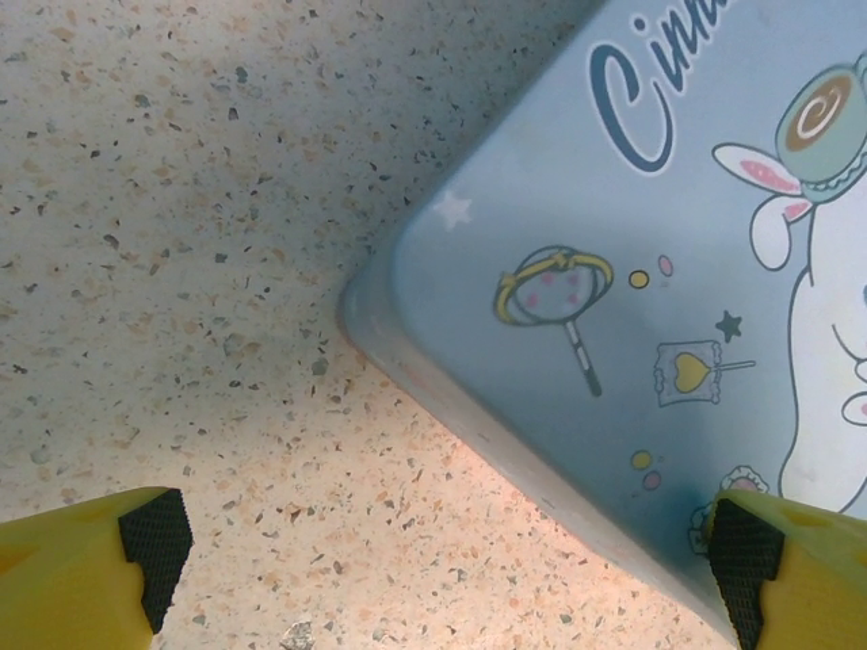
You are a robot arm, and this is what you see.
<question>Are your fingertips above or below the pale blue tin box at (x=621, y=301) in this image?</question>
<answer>Below.</answer>
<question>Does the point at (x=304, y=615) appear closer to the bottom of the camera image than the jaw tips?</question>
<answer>Yes.</answer>
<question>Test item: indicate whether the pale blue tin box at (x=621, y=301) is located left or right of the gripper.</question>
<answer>Right.</answer>
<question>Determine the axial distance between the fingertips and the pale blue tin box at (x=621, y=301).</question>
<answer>About 1.5 cm.</answer>
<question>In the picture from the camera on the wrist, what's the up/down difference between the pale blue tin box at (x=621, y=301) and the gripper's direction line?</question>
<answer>3.6 cm up.</answer>
